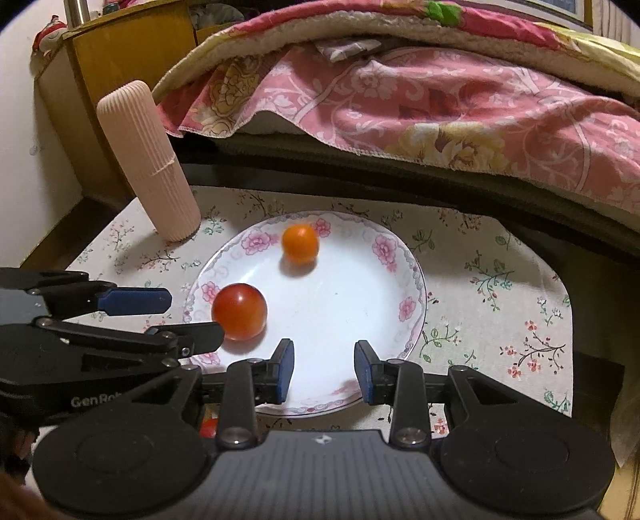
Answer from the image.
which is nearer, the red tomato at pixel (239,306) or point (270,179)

the red tomato at pixel (239,306)

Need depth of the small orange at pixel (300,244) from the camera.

0.243 meters

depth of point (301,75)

0.219 meters

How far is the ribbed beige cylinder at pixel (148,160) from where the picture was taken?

0.235 meters

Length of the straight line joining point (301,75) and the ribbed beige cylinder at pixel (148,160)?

0.164 meters

